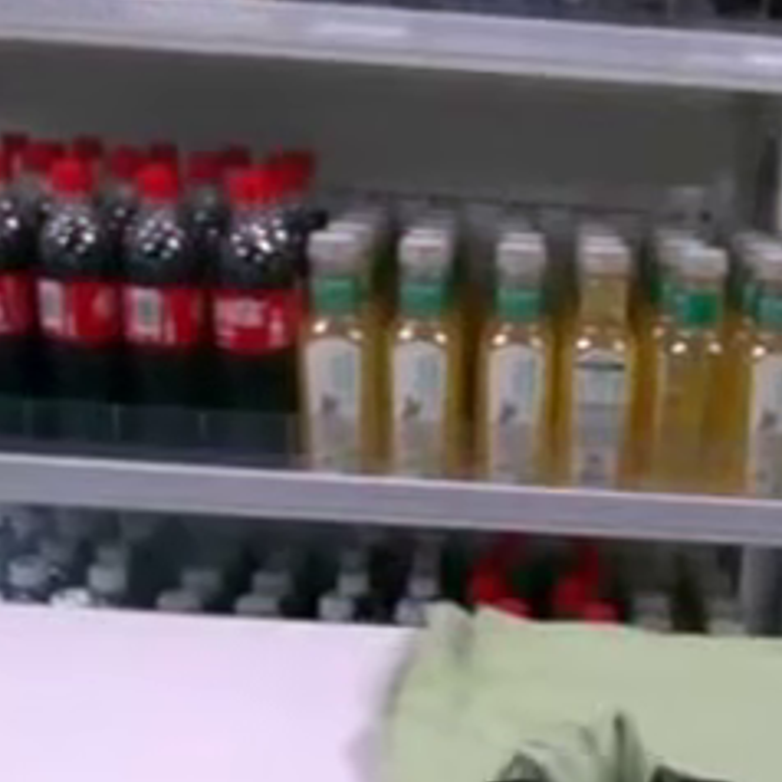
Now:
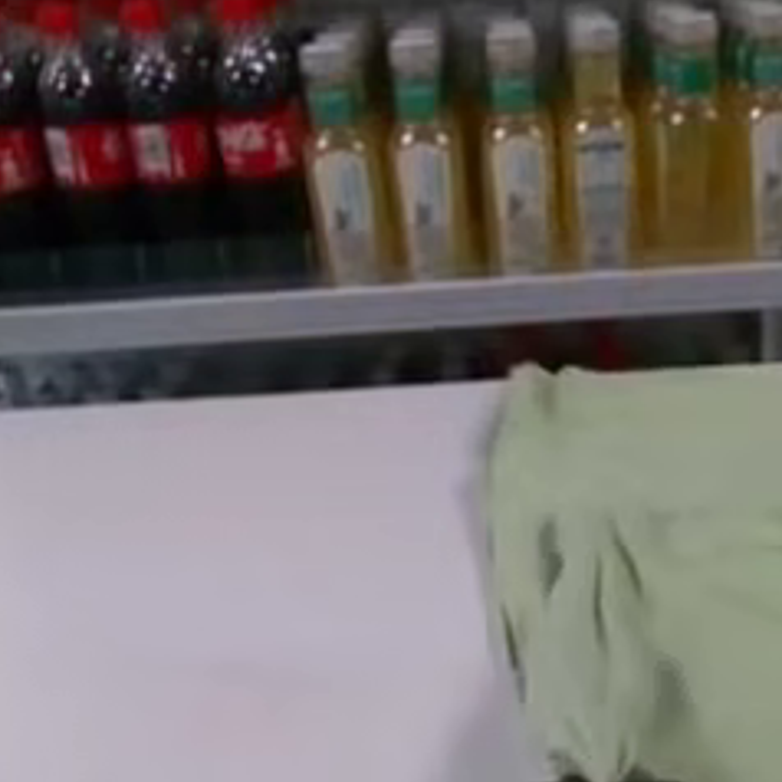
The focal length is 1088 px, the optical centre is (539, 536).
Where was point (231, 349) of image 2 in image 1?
[198, 514]
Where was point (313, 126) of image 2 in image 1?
[313, 310]
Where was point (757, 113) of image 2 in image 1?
[759, 352]
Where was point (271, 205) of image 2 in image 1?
[258, 382]
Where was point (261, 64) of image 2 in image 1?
[268, 243]
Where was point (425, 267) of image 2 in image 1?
[409, 462]
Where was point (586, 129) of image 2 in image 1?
[587, 347]
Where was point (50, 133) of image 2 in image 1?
[44, 284]
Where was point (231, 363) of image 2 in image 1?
[196, 527]
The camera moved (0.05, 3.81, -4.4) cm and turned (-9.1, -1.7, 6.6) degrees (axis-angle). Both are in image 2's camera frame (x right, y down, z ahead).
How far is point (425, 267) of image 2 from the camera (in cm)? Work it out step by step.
In image 1: (409, 462)
Lens distortion: small
Corrected for the turn = (409, 462) rotated by (9.1, 1.7, -6.6) degrees = (421, 300)
Parallax in y = 300 - 267 = 33 px
Pixels from centre = 300 - 536 = -236 px
Depth = (focal length * move down - pixels from centre * move ahead) / parallax = (1088 * 3.81 - (-236) * (-4.4)) / 33 = (4145.28 - 1038.4) / 33 = 3106.88 / 33 = 94.1 cm
